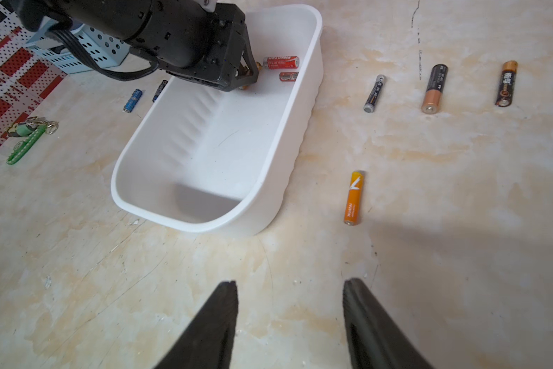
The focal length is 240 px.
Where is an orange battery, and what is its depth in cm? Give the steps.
Position in the image: (356, 178)
Opposite edges: (350, 224), (358, 170)
Apparent span = sqrt((358 - 350)**2 + (224 - 170)**2) = 55 px
Actual span ~ 4.5 cm
Depth = focal length * actual span / apparent span = 240 * 4.5 / 55 = 19.6 cm
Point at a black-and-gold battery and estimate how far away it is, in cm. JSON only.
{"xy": [506, 87], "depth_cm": 20.4}
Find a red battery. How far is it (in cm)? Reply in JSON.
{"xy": [286, 62], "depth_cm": 30.6}
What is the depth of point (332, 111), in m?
0.261
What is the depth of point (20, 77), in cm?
53.5
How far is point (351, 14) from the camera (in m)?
0.338
